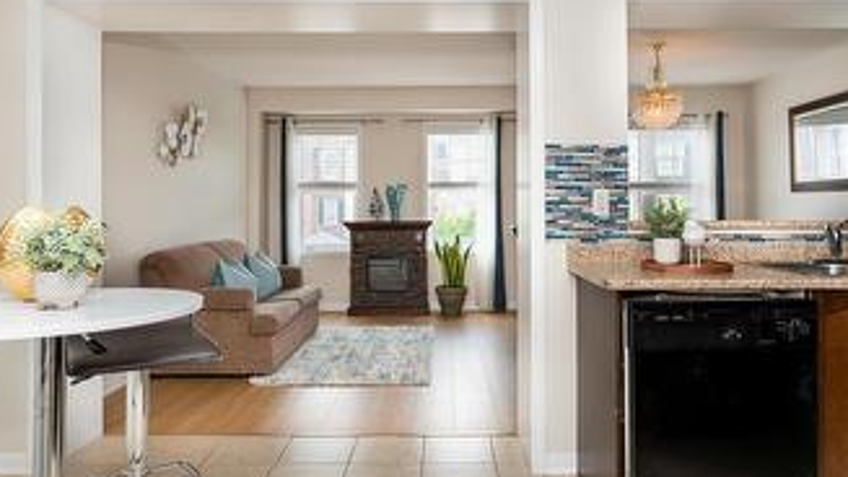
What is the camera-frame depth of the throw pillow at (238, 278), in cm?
480.1
